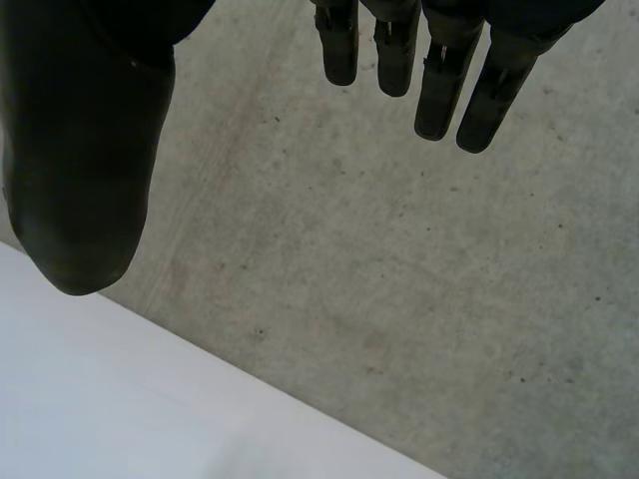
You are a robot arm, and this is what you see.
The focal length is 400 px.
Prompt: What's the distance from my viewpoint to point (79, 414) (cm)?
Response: 43.6 cm

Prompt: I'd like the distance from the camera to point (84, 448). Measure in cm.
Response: 39.9 cm

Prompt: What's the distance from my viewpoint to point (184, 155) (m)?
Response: 0.698 m

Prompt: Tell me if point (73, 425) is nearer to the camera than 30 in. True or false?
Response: true

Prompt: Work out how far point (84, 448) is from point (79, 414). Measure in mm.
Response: 50 mm

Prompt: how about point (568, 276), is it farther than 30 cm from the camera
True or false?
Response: true

